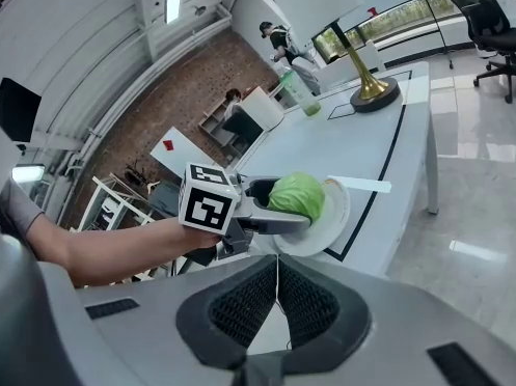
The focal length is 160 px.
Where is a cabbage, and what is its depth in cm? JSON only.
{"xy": [299, 196], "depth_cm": 22.8}
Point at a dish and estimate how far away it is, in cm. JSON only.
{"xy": [335, 217], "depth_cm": 21.9}
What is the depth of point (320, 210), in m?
0.239
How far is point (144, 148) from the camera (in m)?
2.252
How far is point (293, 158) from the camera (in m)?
0.445
